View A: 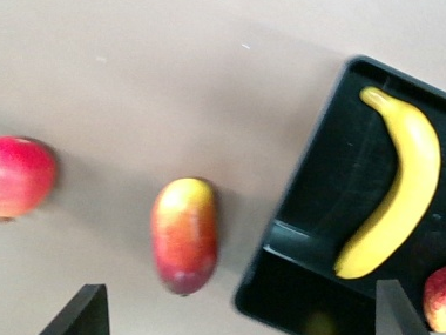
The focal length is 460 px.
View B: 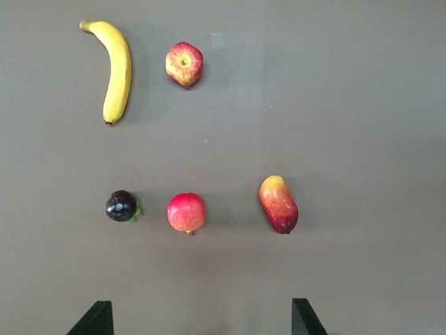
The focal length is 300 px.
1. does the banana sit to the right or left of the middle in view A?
Right.
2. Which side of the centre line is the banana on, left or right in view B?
Left.
